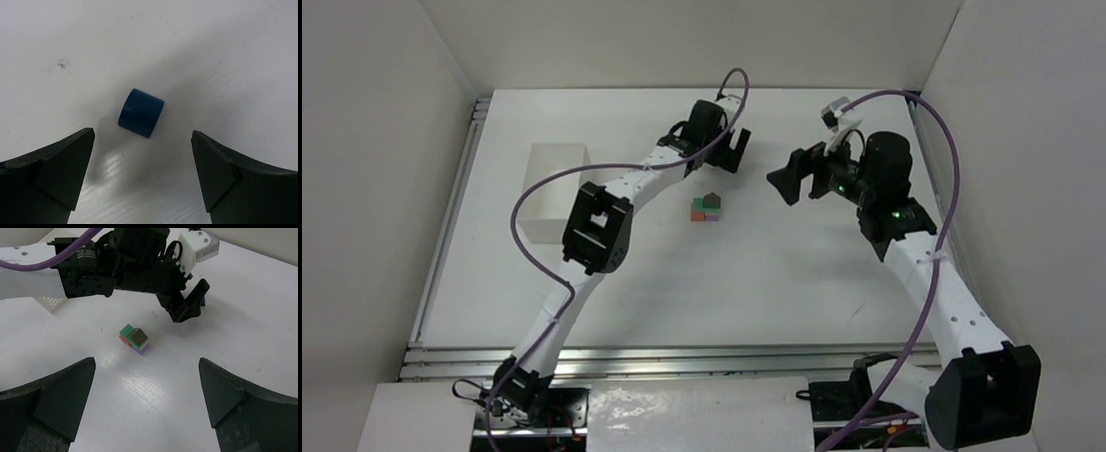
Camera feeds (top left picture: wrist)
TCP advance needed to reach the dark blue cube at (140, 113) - 0.5 in.
